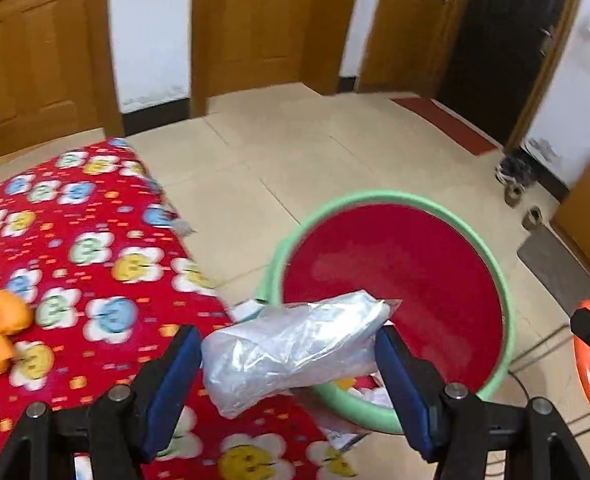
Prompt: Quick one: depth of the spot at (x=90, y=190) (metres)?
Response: 0.265 m

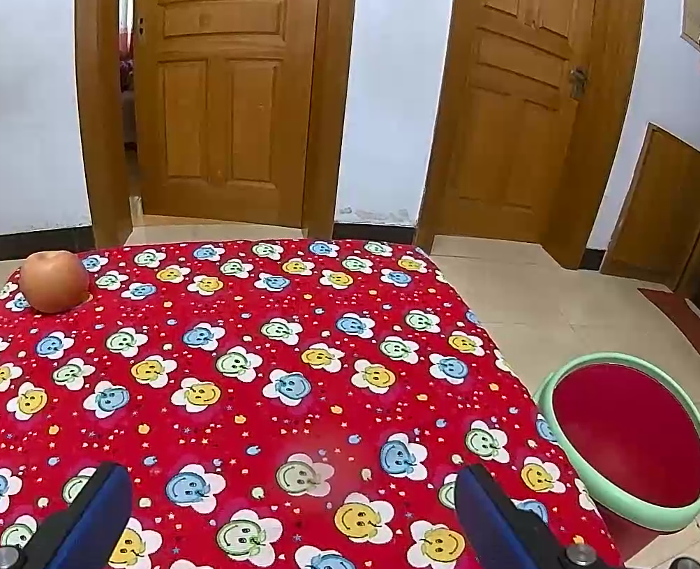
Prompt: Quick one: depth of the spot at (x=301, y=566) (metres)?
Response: 0.204 m

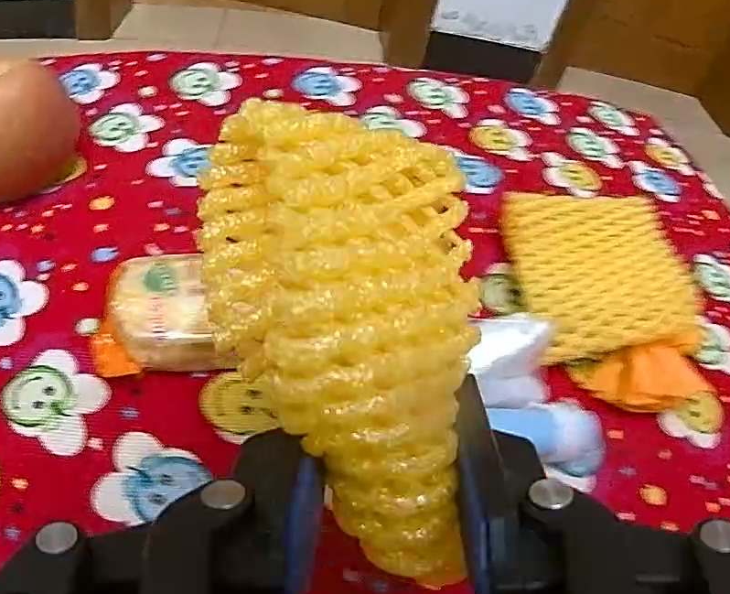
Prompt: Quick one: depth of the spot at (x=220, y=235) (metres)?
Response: 0.098 m

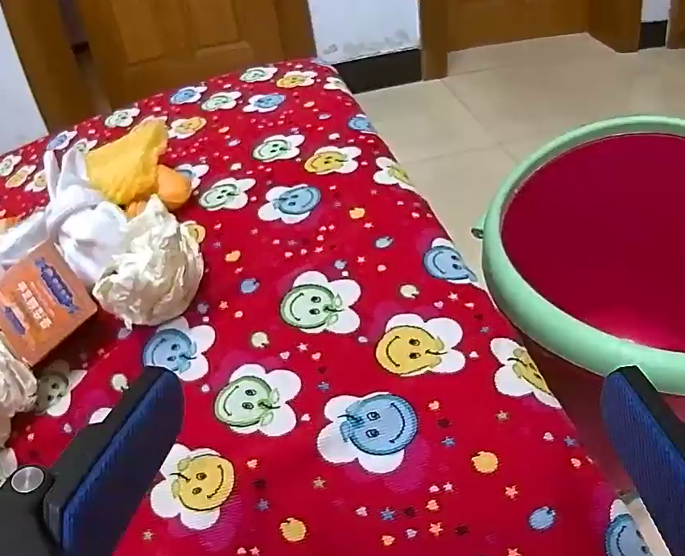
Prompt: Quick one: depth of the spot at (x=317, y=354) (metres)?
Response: 0.219 m

